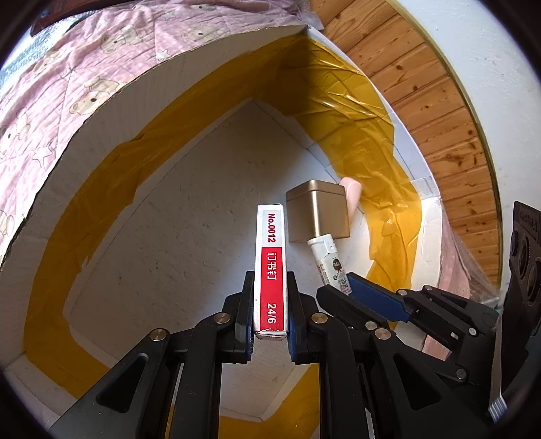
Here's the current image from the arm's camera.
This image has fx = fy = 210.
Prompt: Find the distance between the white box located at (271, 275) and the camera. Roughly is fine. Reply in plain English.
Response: The z-distance from the camera to the white box located at (271, 275) is 10 cm.

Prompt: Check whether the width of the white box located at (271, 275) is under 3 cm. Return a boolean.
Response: true

